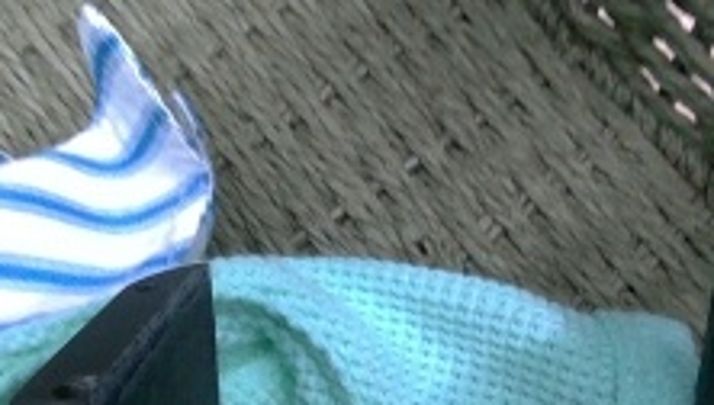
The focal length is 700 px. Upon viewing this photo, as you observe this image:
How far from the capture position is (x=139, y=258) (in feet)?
0.437

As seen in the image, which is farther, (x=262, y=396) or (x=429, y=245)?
(x=429, y=245)

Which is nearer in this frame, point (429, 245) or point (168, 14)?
point (429, 245)

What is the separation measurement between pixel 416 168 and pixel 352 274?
0.039m

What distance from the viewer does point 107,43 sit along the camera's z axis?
0.156m

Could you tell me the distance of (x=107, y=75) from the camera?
15.4cm

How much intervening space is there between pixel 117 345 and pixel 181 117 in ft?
0.305

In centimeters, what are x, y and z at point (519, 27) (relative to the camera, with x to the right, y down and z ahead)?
(3.7, -4.0, 16.1)

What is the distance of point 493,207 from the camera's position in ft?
0.491

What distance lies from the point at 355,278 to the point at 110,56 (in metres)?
0.075

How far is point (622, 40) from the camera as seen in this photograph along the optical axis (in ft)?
0.468

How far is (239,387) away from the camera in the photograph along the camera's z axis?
0.370 feet

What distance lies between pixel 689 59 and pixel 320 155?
0.077m

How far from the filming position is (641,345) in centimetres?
10.0

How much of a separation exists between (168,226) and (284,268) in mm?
34

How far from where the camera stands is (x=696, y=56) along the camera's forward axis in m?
0.125

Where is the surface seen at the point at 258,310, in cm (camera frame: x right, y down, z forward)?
(-1.6, 1.8, 11.5)

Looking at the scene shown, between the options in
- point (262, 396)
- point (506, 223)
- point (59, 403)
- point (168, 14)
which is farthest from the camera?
point (168, 14)

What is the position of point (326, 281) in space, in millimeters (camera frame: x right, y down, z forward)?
(-5, 14, 124)

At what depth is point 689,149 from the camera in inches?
5.77

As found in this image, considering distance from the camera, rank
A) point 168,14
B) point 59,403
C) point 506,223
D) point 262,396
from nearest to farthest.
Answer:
point 59,403, point 262,396, point 506,223, point 168,14

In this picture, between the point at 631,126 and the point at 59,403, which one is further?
the point at 631,126

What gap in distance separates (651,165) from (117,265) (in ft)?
0.369
